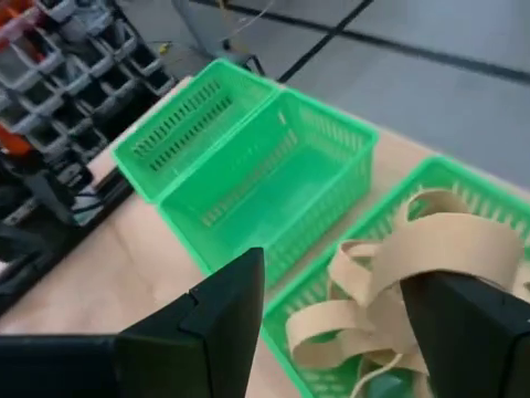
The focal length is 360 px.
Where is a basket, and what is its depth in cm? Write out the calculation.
Position in the image: (284, 178)
Opposite edges: (229, 138), (321, 234)
Size in pixels = sqrt((321 - 229)**2 + (234 - 138)**2) = 133 px
Real size ~ 11.4 cm
Distance = focal length * real size / size in pixels = 360 * 11.4 / 133 = 30.9 cm
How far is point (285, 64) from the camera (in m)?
2.106
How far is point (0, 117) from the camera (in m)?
1.824
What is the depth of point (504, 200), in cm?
19.8
